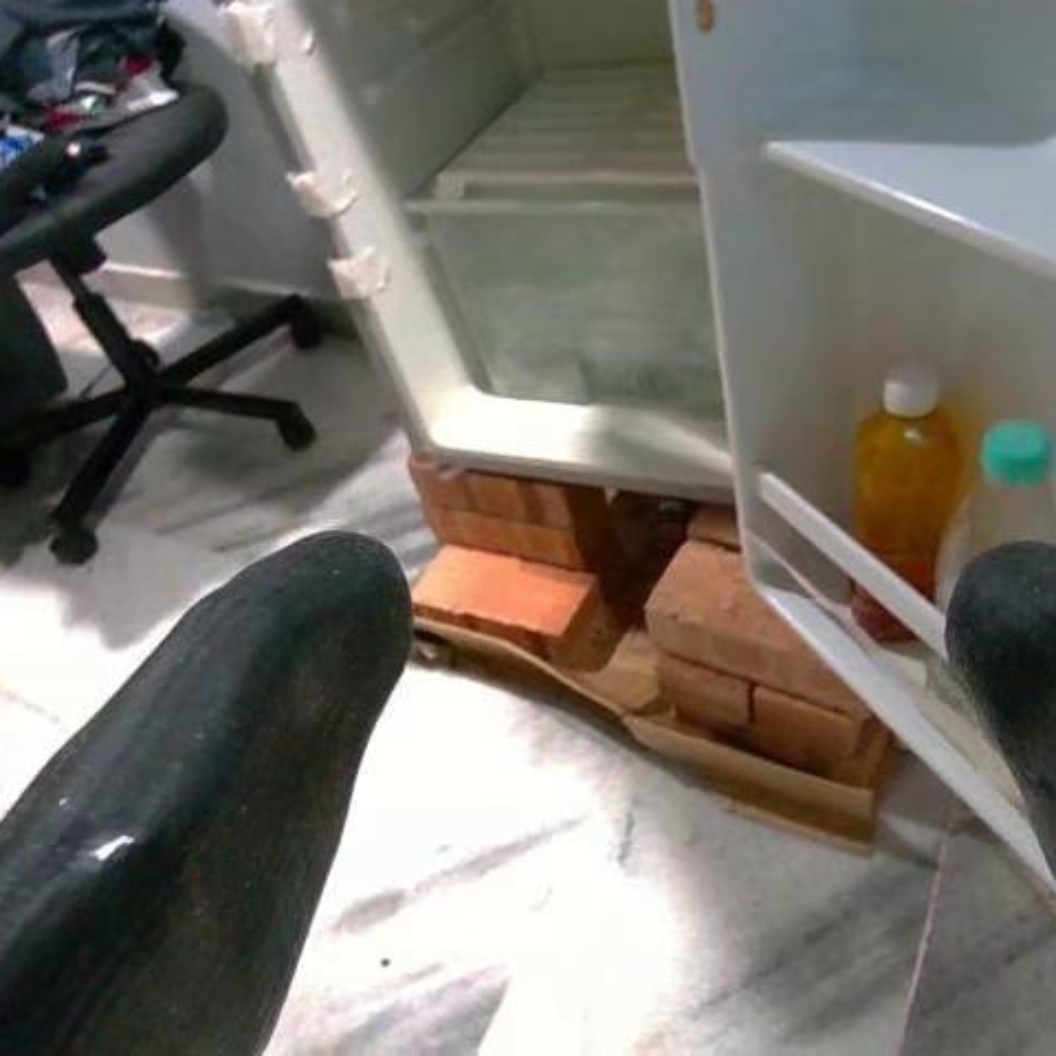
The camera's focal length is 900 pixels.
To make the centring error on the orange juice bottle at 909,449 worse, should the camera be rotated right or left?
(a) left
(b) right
a

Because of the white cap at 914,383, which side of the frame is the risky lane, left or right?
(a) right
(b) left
a

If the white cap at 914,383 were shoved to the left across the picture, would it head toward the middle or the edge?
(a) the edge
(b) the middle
b

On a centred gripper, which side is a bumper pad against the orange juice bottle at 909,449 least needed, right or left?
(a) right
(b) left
b

